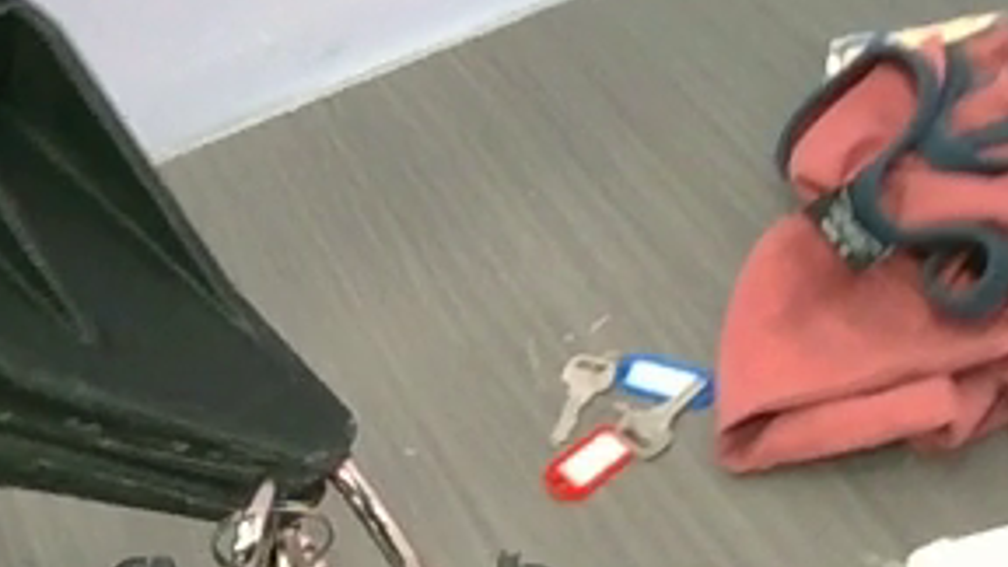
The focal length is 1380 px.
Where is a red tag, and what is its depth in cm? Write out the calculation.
Pixel: (586, 463)
Endpoints: (549, 493), (623, 440)
Apparent size = √((623 − 549)² + (493 − 440)²) = 91 px
Real size ≈ 4.3 cm
Depth = focal length × real size / apparent size = 1380 × 4.3 / 91 = 65.2 cm
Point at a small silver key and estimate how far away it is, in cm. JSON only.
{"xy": [586, 376], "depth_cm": 66.8}
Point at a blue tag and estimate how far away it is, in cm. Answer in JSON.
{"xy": [656, 376], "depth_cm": 65.8}
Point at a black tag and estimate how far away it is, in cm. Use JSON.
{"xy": [834, 215], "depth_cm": 61.1}
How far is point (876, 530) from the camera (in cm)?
59.3
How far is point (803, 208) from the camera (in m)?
0.667
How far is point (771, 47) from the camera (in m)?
0.795
